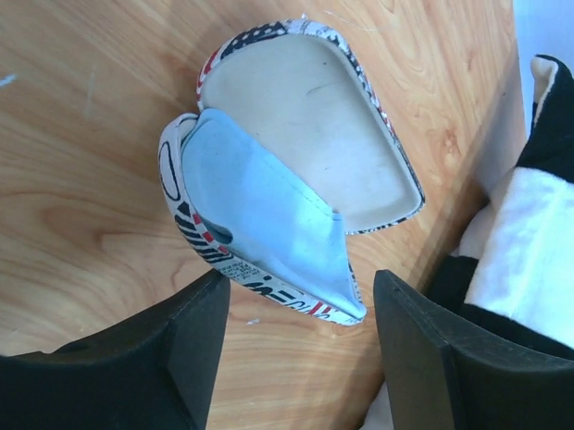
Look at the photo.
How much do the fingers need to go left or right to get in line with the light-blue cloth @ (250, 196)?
Left 20 mm

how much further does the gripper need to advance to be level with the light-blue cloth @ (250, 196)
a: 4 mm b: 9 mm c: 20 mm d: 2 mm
c

